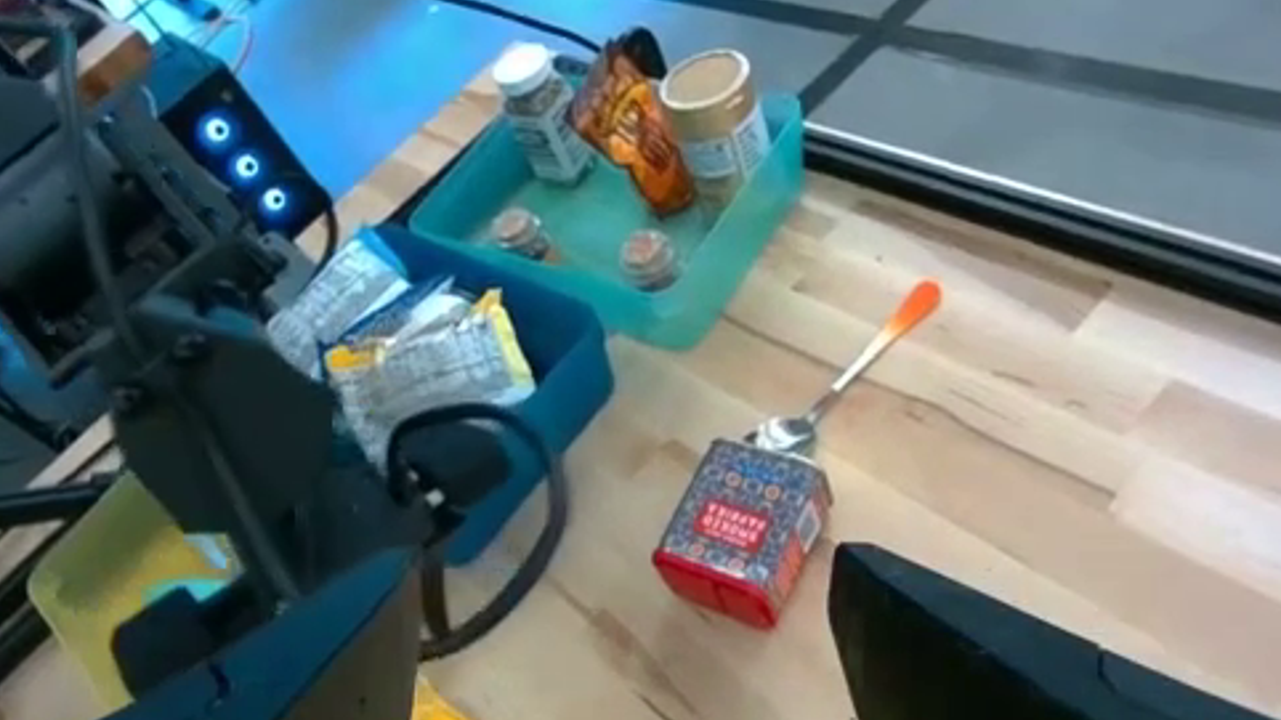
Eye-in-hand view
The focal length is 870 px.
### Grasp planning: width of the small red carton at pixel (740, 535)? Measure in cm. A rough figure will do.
About 7 centimeters, judging by the image.

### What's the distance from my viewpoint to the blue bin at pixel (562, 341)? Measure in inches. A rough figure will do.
It's about 23 inches away.

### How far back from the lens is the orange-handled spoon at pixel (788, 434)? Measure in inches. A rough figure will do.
About 20 inches.

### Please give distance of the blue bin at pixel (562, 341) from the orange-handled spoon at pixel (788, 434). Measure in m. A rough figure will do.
I get 0.16 meters.

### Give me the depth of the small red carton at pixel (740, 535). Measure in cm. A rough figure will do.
About 44 centimeters from the camera.

